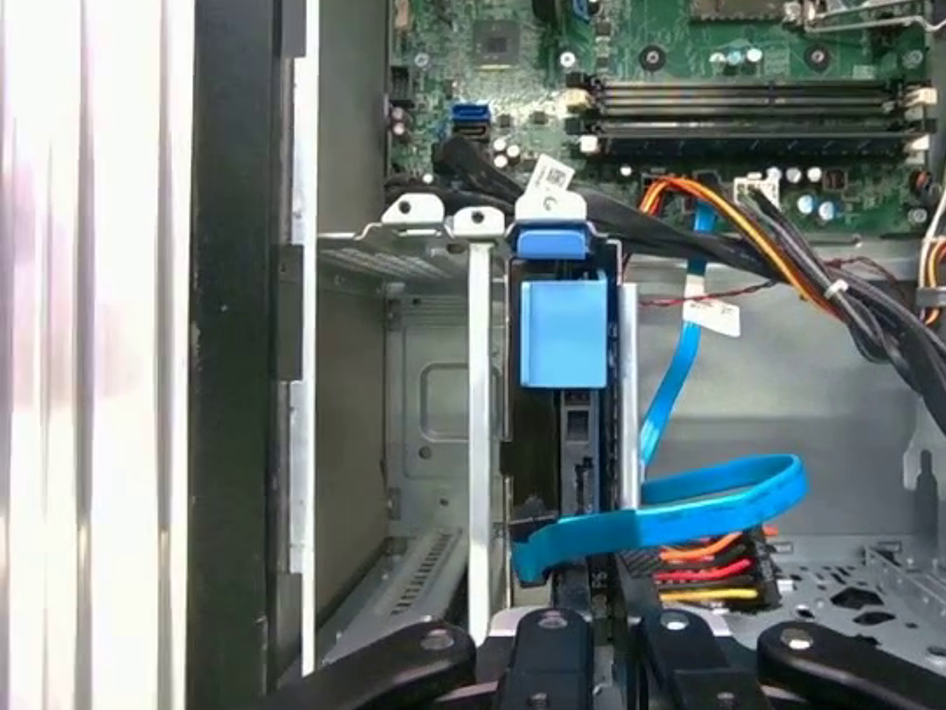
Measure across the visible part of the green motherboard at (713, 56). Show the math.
True size ≈ 24.2 cm
Edge pixels: (393, 56), (925, 56)
Apparent size = 925 − 393 = 532 px
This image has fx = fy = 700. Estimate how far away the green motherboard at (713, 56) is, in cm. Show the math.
Depth = focal length × true size / apparent size = 700 × 24.2 / 532 = 31.8 cm
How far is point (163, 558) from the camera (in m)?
0.330
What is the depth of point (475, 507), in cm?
17.3
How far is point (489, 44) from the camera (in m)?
0.316
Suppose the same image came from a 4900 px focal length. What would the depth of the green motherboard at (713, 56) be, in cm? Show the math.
Depth = focal length × true size / apparent size = 4900 × 24.2 / 532 = 222.9 cm
